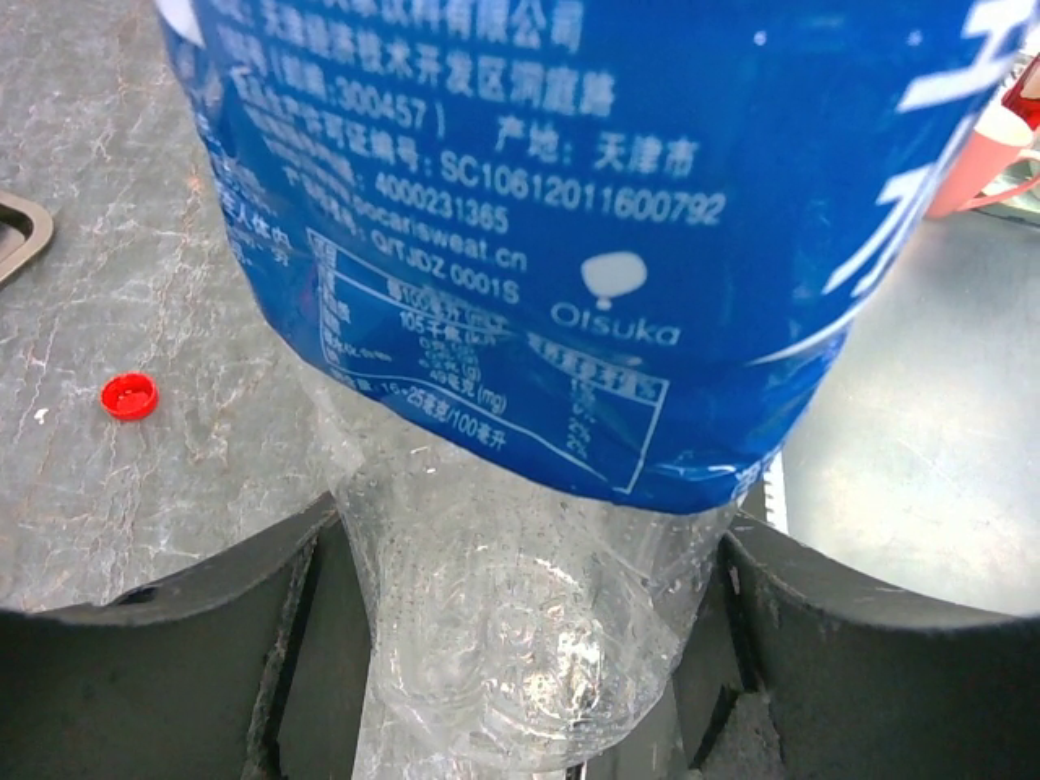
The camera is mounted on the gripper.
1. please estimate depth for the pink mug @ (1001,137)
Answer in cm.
About 62.2 cm
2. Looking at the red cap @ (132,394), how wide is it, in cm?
About 3.3 cm
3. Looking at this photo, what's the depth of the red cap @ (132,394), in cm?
About 40.0 cm
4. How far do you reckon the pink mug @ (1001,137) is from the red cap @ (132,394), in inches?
About 31.2 in
